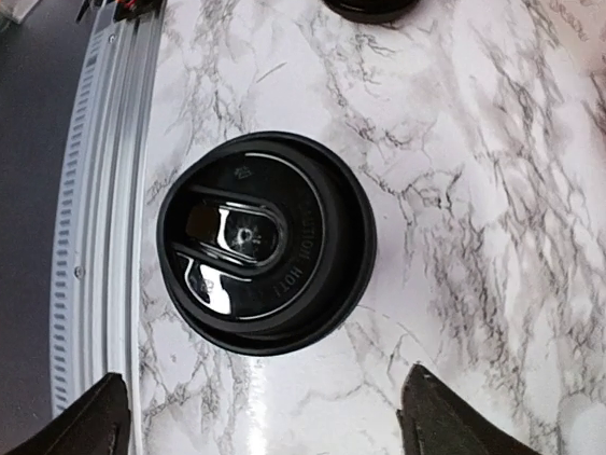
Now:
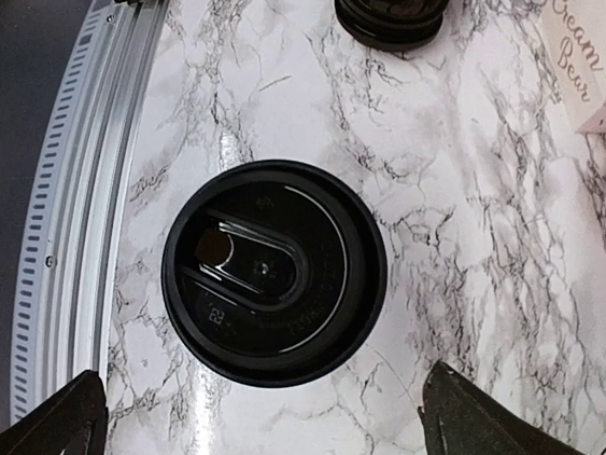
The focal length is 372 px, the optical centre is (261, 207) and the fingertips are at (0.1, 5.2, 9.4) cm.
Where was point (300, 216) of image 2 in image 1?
[277, 180]
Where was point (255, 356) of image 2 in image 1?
[246, 321]
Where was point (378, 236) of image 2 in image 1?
[361, 193]
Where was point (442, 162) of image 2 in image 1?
[444, 123]
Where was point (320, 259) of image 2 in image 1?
[298, 218]
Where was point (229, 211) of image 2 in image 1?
[211, 185]
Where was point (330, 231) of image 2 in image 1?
[306, 190]
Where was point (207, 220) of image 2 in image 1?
[192, 197]
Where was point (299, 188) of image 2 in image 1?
[273, 153]
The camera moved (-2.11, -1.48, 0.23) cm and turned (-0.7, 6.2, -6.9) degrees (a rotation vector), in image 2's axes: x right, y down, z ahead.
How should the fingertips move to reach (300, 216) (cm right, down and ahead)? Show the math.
In image 1: (277, 180)
Lens distortion: small
Corrected for the turn = (277, 180) rotated by (0.7, -6.2, 6.9) degrees = (240, 175)
Disparity in x = 240 - 300 = -60 px
Pixels from centre = 240 - 261 = -21 px
Depth = (focal length * move right - pixels from centre * move ahead) / disparity = (372 * (-2.11) - (-21) * 0.23) / (-60) = (-784.92 - (-4.83)) / (-60) = -780.09 / (-60) = 13.0 cm
Right of the camera = (x - centre x) * depth / focal length = (300 - 261) * 13.0 / 372 = 1.4 cm
Down from the camera = (y - centre y) * depth / focal length = (216 - 207) * 13.0 / 372 = 0.3 cm
From the fingertips = (right, down, depth) - fingertips = (1.4, 0.3, 13.0) - (0.1, 5.2, 9.4) = (1.3, -4.9, 3.6) cm
Would the fingertips close on that exact spot? no
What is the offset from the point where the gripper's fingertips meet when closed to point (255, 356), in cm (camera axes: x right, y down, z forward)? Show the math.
In image 1: (246, 321)
Lens distortion: small
Corrected for the turn = (246, 321) rotated by (0.7, -6.2, 6.9) degrees = (192, 312)
Disparity in x = 192 - 255 = -63 px
Pixels from centre = 192 - 261 = -69 px
Depth = (focal length * move right - pixels from centre * move ahead) / disparity = (372 * (-2.11) - (-69) * 0.23) / (-63) = (-784.92 - (-15.87)) / (-63) = -769.05 / (-63) = 12.2 cm
Right of the camera ≈ -0.2 cm
Down from the camera ≈ 5.1 cm
From the fingertips = (right, down, depth) - fingertips = (-0.2, 5.1, 12.2) - (0.1, 5.2, 9.4) = (-0.3, -0.1, 2.8) cm
Would the fingertips close on that exact spot? no
